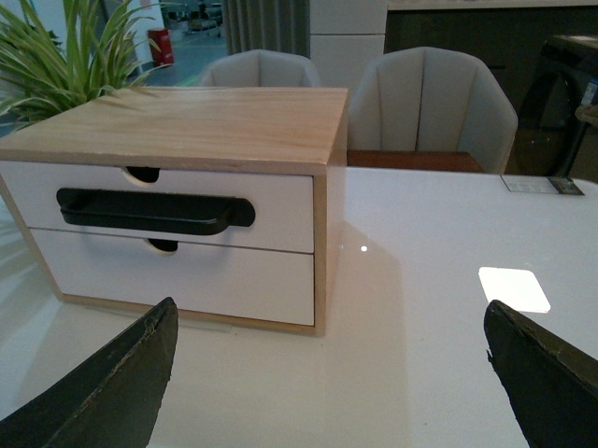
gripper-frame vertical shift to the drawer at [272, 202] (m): 0.075 down
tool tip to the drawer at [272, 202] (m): 0.235
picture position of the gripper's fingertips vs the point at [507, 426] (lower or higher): higher
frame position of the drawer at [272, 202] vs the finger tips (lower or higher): higher
